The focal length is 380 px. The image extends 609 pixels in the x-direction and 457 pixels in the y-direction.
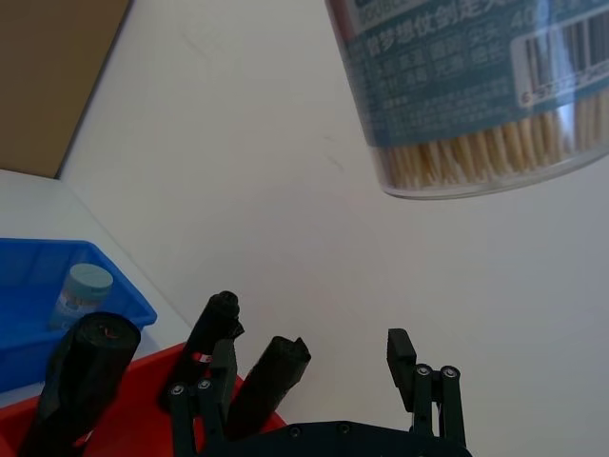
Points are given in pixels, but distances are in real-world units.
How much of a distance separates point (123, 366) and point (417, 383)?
8.99 inches

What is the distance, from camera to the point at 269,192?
1.828ft

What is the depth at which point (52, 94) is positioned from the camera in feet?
2.436

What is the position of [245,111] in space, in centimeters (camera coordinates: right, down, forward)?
(-8.9, -18.4, 58.9)

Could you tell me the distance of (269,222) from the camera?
55.3cm

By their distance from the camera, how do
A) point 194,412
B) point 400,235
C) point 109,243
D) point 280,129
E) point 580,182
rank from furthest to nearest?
point 109,243, point 280,129, point 400,235, point 580,182, point 194,412

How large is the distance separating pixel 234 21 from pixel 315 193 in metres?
0.332

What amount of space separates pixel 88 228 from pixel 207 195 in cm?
27.3

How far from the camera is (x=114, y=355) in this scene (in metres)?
0.266

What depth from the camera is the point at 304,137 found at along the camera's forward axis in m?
0.535

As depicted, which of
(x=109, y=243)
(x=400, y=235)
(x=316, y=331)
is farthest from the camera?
(x=109, y=243)

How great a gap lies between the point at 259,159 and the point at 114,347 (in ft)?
1.195

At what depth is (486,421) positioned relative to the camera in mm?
400

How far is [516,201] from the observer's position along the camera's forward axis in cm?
40.0

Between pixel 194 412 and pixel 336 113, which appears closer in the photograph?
pixel 194 412

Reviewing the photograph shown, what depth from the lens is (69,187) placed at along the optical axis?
0.810 m

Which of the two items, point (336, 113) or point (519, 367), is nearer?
point (519, 367)

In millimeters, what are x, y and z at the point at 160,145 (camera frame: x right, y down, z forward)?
(-258, -152, 680)

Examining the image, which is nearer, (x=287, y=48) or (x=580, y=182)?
(x=580, y=182)

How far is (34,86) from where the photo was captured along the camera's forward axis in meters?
0.713

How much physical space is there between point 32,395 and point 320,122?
459 millimetres

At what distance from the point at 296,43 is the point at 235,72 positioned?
115mm

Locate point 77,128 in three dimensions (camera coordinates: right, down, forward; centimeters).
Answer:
(-49.4, -22.2, 81.7)
